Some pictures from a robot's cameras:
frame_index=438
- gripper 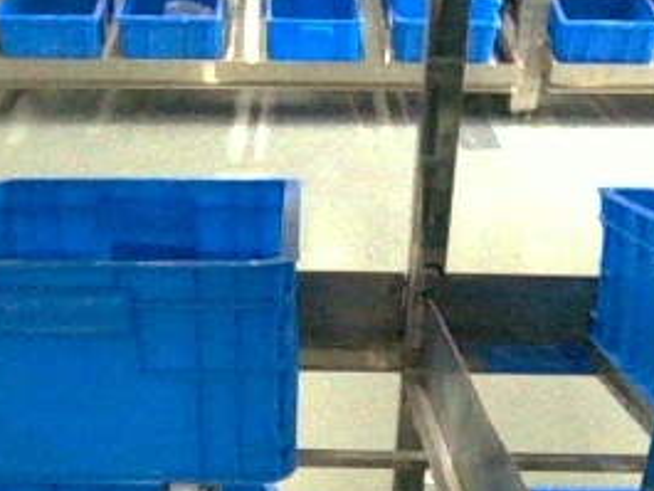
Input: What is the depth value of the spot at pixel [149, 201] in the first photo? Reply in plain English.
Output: 42.3 inches, roughly.
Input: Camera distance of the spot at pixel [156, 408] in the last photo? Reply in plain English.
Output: That's 26.7 inches.
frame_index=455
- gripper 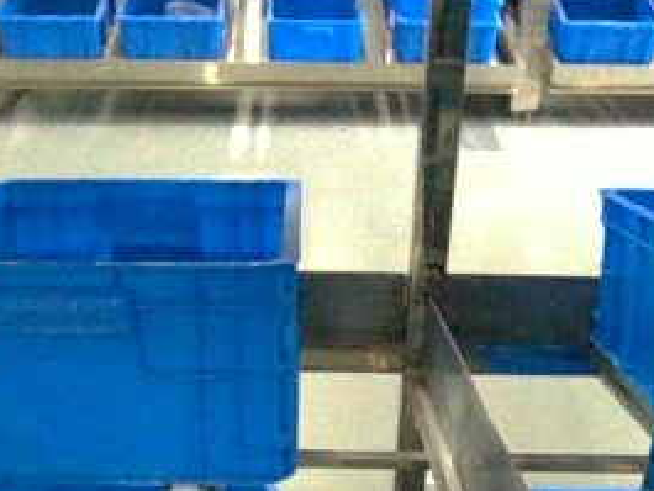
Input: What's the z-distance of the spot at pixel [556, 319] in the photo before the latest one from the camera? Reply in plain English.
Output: That's 43.4 inches.
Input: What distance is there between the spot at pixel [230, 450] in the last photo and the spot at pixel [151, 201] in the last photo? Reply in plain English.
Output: It comes to 17.5 inches.
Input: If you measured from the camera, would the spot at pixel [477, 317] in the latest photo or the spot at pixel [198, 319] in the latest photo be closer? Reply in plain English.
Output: It looks like the spot at pixel [198, 319] in the latest photo is nearer.
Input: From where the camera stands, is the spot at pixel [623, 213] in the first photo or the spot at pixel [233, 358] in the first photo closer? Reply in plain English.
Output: The closer one is the spot at pixel [233, 358] in the first photo.
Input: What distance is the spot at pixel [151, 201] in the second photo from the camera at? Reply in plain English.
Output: Roughly 42.2 inches.
